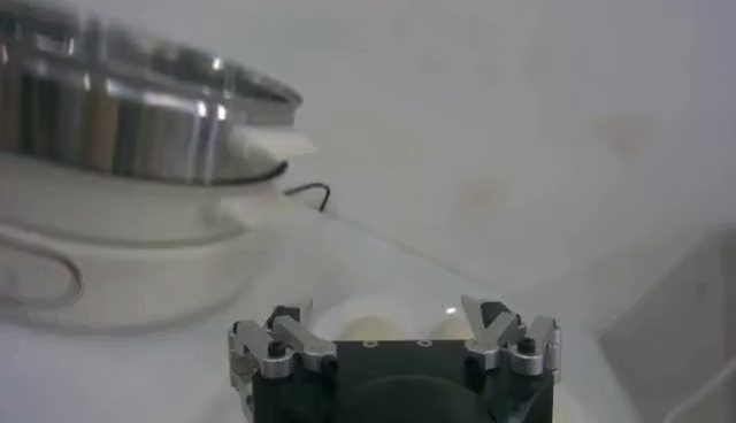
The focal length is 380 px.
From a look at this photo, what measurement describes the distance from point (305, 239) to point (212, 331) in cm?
22.0

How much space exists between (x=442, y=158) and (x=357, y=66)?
205mm

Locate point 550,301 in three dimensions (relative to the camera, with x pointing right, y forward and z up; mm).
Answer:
(290, 618, -139)

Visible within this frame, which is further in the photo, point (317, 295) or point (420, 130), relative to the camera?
point (420, 130)

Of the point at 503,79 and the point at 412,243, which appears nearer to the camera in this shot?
the point at 503,79

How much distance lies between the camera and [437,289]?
2.174 ft

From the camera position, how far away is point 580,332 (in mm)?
613

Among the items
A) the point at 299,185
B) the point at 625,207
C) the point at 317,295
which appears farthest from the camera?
the point at 299,185

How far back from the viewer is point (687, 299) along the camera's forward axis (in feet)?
1.812

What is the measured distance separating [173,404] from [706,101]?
0.685 m

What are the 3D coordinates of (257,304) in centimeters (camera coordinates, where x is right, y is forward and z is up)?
(-12.3, 40.7, -9.4)

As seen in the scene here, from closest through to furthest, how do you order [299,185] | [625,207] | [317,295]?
1. [317,295]
2. [625,207]
3. [299,185]

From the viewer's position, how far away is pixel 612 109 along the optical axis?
52.7 centimetres

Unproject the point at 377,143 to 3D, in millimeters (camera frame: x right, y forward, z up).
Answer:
(9, 649, 124)

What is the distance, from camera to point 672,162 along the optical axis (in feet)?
1.705

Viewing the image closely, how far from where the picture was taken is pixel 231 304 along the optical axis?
15.22 inches

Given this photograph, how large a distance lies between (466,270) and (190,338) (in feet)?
1.484

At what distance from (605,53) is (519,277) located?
349mm

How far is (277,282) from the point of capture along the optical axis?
17.75 inches

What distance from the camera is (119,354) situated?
28.9 cm

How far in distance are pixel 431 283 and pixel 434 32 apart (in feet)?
1.329

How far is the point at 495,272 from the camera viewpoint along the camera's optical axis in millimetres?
636

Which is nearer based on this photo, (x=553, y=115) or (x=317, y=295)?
(x=317, y=295)
